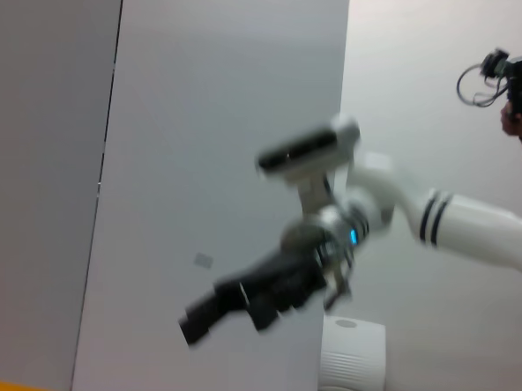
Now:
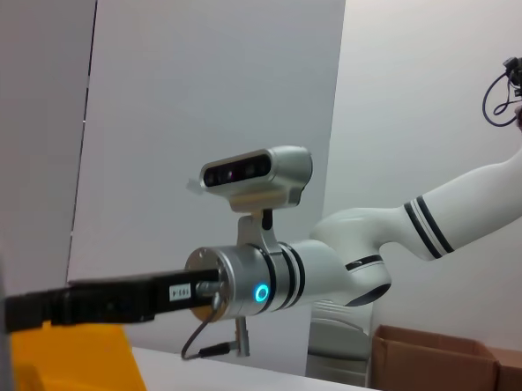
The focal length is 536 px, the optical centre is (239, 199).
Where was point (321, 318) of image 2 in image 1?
[332, 386]
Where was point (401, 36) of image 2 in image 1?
[403, 104]
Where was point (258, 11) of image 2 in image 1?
[262, 97]
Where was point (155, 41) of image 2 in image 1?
[166, 125]
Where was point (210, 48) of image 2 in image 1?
[217, 131]
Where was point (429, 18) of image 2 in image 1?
[430, 87]
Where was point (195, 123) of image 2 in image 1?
[202, 200]
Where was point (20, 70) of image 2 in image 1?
[40, 157]
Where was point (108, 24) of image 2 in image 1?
[121, 109]
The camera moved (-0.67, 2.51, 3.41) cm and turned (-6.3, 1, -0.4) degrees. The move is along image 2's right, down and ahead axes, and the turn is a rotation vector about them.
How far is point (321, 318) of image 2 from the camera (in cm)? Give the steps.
Match in image 1: (332, 386)
Lens distortion: small
Corrected for the turn = (332, 386) rotated by (6.3, -1, 0.4) degrees = (319, 322)
Disparity in y = 322 − 318 = 4 px, too small to triangulate
Depth ≈ 266.5 cm
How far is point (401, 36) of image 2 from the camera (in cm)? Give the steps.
Match in image 1: (403, 104)
Lens distortion: small
Corrected for the turn = (403, 104) rotated by (6.3, -1, 0.4) degrees = (398, 44)
Disparity in y = 44 − 36 = 8 px, too small to triangulate
Depth ≈ 262.7 cm
